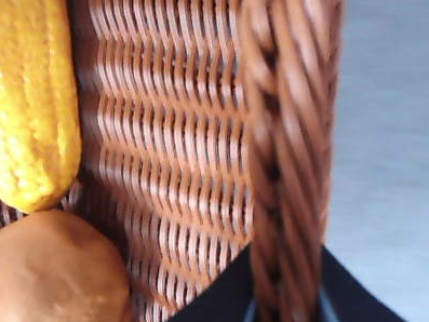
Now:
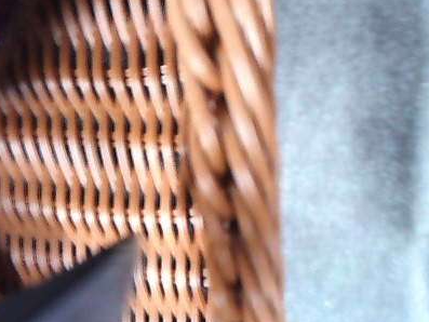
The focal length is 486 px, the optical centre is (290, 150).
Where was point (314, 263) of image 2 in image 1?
on the gripper
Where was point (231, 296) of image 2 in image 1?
on the gripper
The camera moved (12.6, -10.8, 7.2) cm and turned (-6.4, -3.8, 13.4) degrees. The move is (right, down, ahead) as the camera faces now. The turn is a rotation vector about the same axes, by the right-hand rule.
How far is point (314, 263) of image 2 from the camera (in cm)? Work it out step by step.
Match in image 1: it moves with the camera, so can't triangulate
Estimated depth ≈ 10.9 cm
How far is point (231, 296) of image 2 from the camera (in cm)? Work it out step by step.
Match in image 1: it moves with the camera, so can't triangulate
Estimated depth ≈ 9.3 cm
